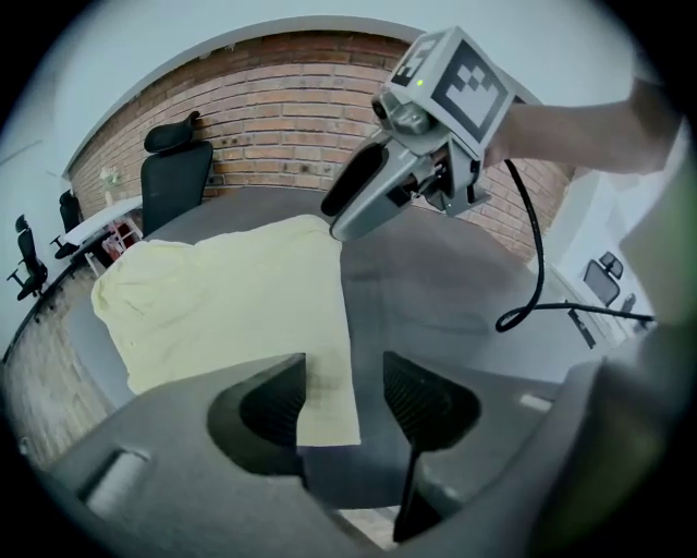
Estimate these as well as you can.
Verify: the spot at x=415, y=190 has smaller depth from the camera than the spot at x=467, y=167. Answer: No.
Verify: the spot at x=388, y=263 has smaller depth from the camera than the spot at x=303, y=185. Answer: Yes.
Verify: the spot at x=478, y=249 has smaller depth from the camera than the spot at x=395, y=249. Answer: No.
